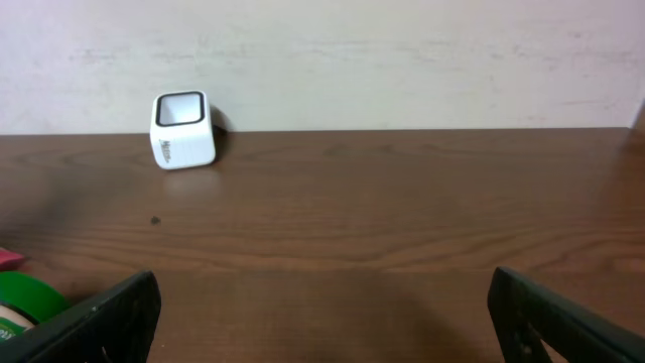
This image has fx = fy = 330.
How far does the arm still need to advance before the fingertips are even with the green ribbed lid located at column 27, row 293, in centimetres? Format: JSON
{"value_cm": 10.3}

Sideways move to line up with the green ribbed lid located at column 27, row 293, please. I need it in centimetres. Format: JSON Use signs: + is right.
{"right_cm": -20.8}

